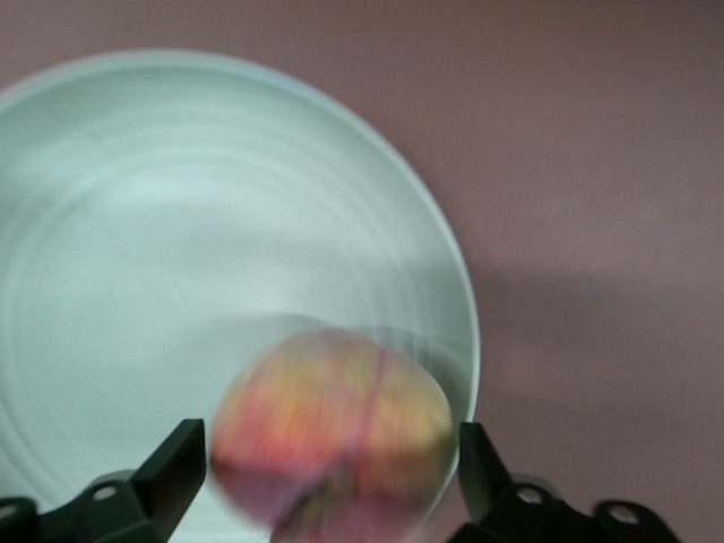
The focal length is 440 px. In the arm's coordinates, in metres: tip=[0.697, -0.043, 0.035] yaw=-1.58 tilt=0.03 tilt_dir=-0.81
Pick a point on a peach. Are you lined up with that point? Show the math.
Peach: pixel (333, 441)
Where the gripper would land: (336, 432)
Gap right in the image: about 0.001 m
Gap up in the image: about 0.015 m, ignoring height (the point only appears below the landing spot because of the viewpoint)
Image right, in the arm's axes = (cos(yaw), sin(yaw)) = (cos(-1.58), sin(-1.58)) = (-0.009, -1.000)
Image up, in the arm's axes = (-sin(yaw), cos(yaw)) = (1.000, -0.009)
Move = gap right * image right + gap up * image up = 0.001 * (-0.009, -1.000) + 0.015 * (1.000, -0.009) = (0.015, -0.001) m
Goal = tip + move = (0.697, -0.043) + (0.015, -0.001) = (0.712, -0.044) m
Distance to move = sqrt(0.015^2 + (-0.001)^2) = 0.015 m
Lined up (within 0.02 m)? 0.015 < 0.02, so yes
